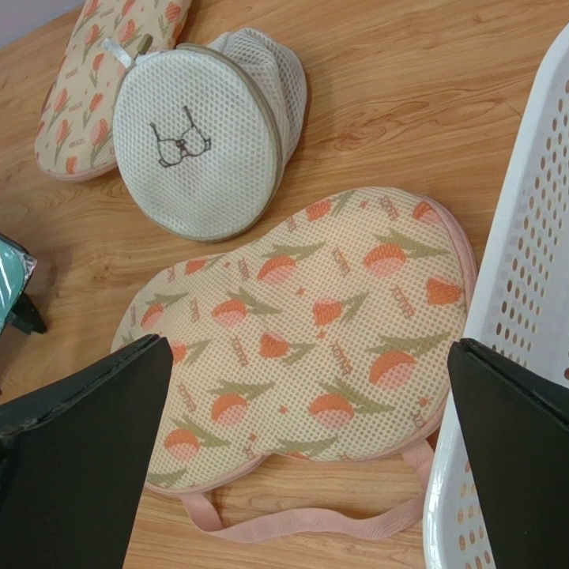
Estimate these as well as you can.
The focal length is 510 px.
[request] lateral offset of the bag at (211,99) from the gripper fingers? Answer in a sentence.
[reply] To line the gripper up with the bag at (211,99), it needs to move 75 millimetres left.
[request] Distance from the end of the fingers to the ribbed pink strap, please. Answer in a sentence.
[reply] Right now, the ribbed pink strap is 249 millimetres from the gripper tips.
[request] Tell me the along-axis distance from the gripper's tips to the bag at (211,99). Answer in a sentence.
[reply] The bag at (211,99) lies ahead of the gripper tips, along the gripper axis, by 274 millimetres.
